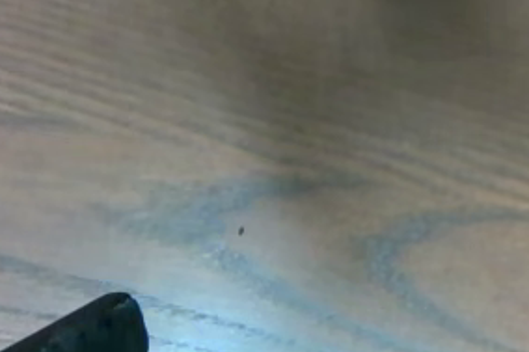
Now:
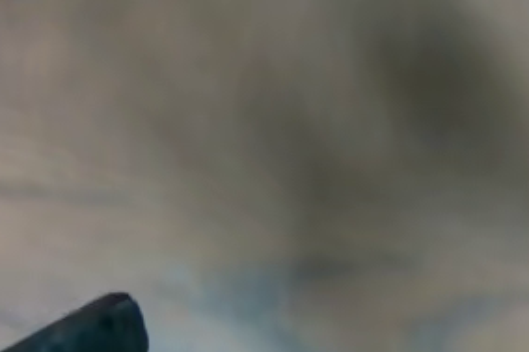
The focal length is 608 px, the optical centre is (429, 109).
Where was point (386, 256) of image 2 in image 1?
[340, 176]
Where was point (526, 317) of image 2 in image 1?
[480, 235]
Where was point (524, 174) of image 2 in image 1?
[483, 92]
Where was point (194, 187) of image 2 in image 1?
[134, 107]
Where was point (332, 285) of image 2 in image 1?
[284, 207]
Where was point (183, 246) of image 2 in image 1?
[126, 169]
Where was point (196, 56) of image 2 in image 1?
out of view
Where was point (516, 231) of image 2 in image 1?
[474, 151]
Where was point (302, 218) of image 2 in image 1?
[252, 139]
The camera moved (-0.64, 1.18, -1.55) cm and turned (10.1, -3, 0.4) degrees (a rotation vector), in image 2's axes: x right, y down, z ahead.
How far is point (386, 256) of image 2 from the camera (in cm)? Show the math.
In image 1: (340, 176)
Lens distortion: small
Corrected for the turn = (340, 176) rotated by (-10.1, 3, -0.4) degrees = (371, 288)
Shift in y = 288 - 256 = 32 px
Pixels from centre = 288 - 109 = 179 px
Depth = (focal length * move down - pixels from centre * move ahead) / shift = (608 * 1.18 - 179 * (-1.55)) / 32 = (717.44 - (-277.45)) / 32 = 994.89 / 32 = 31.1 cm
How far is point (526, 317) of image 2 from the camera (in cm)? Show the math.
In image 1: (480, 235)
Lens distortion: small
Corrected for the turn = (480, 235) rotated by (-10.1, 3, -0.4) degrees = (517, 353)
Shift in y = 353 - 317 = 36 px
Pixels from centre = 353 - 109 = 244 px
Depth = (focal length * move down - pixels from centre * move ahead) / shift = (608 * 1.18 - 244 * (-1.55)) / 36 = (717.44 - (-378.2)) / 36 = 1095.64 / 36 = 30.4 cm
